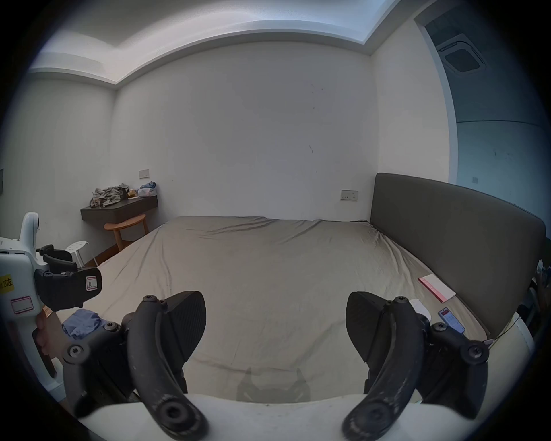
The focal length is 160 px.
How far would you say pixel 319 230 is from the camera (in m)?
1.268

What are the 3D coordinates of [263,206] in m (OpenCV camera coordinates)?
(-0.110, -0.133, 1.506)

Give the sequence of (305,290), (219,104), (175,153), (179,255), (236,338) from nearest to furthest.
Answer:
(236,338)
(305,290)
(179,255)
(219,104)
(175,153)

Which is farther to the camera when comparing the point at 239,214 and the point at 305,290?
the point at 239,214

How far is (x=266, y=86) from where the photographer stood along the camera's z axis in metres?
1.156

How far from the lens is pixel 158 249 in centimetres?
87.8

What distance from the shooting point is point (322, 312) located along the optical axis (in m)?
0.513

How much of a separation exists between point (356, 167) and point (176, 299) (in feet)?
5.272

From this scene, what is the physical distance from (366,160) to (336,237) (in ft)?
2.696

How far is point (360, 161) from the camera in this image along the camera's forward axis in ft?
4.365

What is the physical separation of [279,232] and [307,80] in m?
1.408

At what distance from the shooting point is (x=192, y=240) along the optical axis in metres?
1.046

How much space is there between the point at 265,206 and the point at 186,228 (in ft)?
2.417

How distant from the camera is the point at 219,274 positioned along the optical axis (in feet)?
2.348

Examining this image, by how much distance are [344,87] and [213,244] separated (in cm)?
176.9

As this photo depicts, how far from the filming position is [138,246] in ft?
2.899

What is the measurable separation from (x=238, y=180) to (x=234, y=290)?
1060mm

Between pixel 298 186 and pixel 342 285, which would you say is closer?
pixel 342 285

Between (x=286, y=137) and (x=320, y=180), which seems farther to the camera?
(x=320, y=180)

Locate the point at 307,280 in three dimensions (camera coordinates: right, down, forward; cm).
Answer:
(14.2, 26.9, 69.2)

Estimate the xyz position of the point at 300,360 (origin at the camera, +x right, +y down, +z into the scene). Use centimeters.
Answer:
(7.0, 38.7, 34.2)

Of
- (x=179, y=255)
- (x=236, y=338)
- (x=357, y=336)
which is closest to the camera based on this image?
(x=357, y=336)

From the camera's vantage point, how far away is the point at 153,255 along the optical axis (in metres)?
0.815
